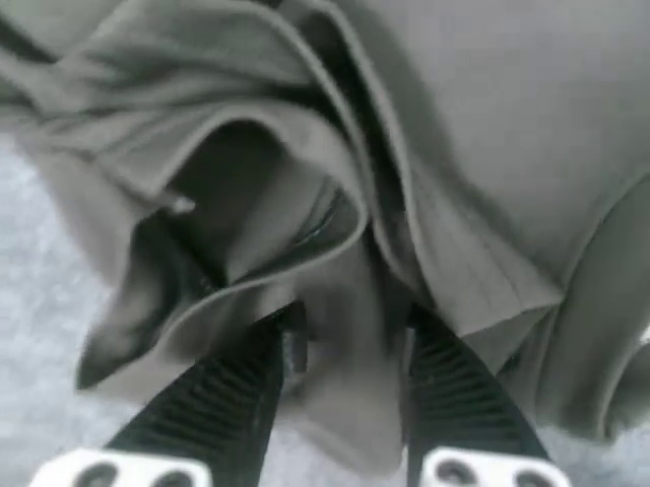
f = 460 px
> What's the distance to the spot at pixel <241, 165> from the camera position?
0.121 metres
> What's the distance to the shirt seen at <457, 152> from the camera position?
0.118 metres
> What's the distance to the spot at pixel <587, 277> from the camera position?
0.115 metres
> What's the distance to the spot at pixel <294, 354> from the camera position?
0.121 metres
